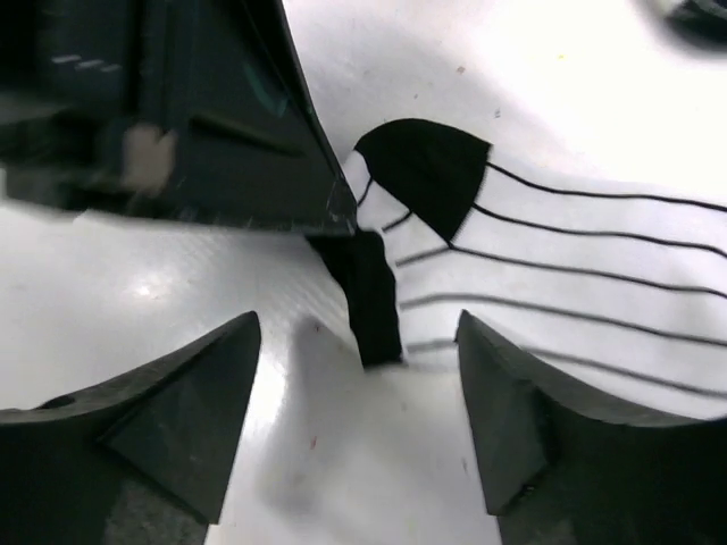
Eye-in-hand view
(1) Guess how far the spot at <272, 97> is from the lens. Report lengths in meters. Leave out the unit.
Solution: 0.119
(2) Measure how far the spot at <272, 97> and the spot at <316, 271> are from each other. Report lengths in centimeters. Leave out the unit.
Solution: 7.7
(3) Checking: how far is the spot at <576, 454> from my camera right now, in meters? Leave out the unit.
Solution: 0.062
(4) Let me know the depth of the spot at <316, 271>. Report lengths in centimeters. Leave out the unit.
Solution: 18.0
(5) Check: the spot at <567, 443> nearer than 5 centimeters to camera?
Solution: no
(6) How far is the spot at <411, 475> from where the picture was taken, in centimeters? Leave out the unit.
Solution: 16.2
